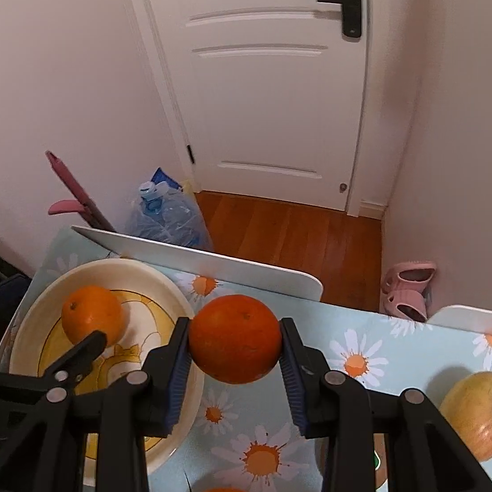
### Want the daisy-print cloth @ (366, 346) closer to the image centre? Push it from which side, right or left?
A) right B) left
A

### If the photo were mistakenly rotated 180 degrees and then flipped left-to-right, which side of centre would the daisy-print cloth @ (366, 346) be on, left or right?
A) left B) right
B

